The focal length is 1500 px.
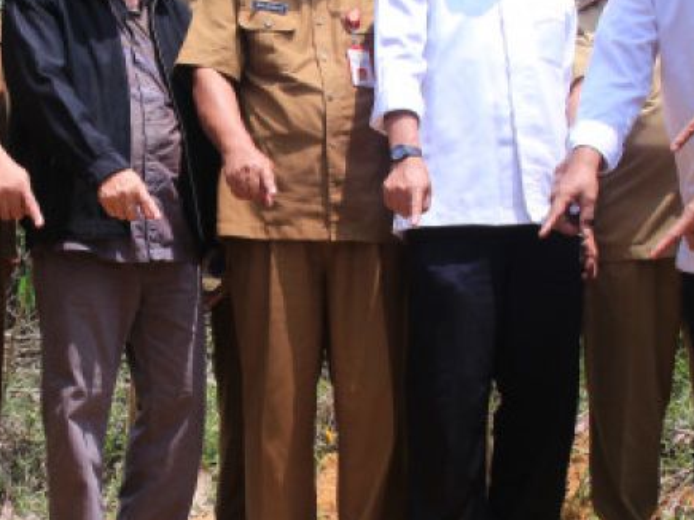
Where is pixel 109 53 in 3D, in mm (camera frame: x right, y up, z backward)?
(-694, 604, -4326)

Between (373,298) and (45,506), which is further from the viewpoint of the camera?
(45,506)

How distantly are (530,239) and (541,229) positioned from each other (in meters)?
0.25

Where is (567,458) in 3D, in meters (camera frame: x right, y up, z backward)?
(0.61, -0.56, -4.24)

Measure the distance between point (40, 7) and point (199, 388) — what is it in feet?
3.99

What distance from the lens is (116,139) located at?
4.29m

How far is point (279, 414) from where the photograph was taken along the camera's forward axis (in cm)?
429

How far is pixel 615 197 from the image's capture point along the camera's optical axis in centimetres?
472

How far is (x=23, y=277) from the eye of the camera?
7833 mm

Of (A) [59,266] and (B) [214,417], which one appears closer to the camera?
(A) [59,266]

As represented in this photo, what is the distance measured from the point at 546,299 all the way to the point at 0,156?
5.10ft

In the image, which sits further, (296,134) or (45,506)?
(45,506)

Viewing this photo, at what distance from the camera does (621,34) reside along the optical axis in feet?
13.7

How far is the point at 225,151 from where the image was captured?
13.5ft

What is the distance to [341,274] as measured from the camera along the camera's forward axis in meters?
4.31

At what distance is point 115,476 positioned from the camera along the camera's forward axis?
685 cm

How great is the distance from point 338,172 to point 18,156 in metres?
0.95

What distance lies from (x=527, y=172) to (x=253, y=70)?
33.6 inches

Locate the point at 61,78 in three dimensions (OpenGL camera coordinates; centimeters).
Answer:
(-81, 51, -417)

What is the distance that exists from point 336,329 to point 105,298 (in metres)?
0.67

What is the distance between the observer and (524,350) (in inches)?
166
